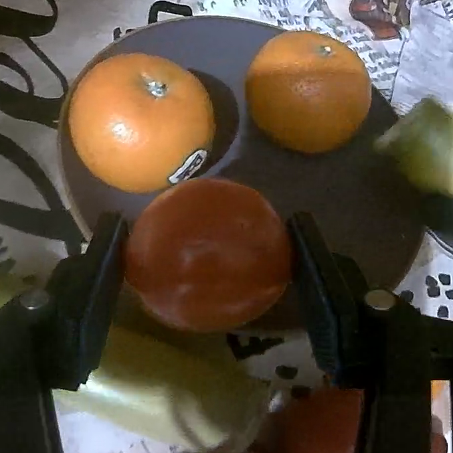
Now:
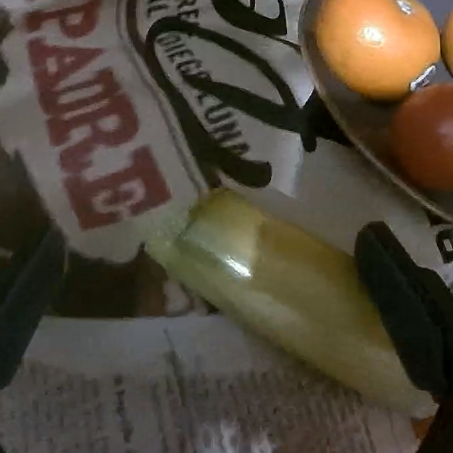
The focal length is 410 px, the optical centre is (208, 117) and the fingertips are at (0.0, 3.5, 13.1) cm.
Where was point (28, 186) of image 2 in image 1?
out of view
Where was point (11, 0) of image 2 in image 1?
out of view
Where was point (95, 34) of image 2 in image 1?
out of view
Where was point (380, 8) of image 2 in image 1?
[129, 97]
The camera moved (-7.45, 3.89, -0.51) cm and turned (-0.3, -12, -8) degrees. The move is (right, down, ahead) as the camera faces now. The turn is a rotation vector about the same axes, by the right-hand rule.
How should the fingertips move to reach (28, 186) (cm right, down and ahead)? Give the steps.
In image 1: out of view, so can't triangulate
Depth by eye ≈ 14.3 cm
Right of the camera ≈ -6.8 cm
Down from the camera ≈ 2.6 cm
From the fingertips = (right, down, depth) - fingertips = (-6.8, 2.6, 14.3) - (0.0, 3.5, 13.1) = (-6.8, -0.9, 1.2) cm
Between the fingers? no
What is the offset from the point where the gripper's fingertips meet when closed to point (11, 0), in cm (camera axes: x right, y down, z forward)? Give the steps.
In image 1: out of view, so can't triangulate
Depth by eye ≈ 16.0 cm
Right of the camera ≈ -8.6 cm
Down from the camera ≈ -5.1 cm
From the fingertips = (right, down, depth) - fingertips = (-8.6, -5.1, 16.0) - (0.0, 3.5, 13.1) = (-8.6, -8.6, 2.9) cm
Between the fingers? no
